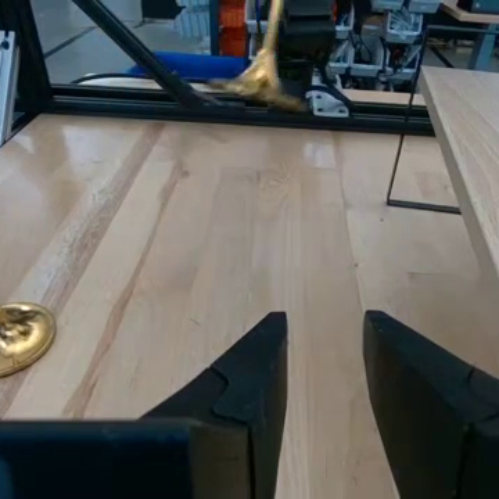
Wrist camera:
Camera frame vertical offset sign from the tool axis for the gold candle stick holder at (3, 340)	Down
left or right from the fingertips to the gold candle stick holder at (3, 340)	Left
remaining stroke from the fingertips to the gold candle stick holder at (3, 340)	0.168 metres
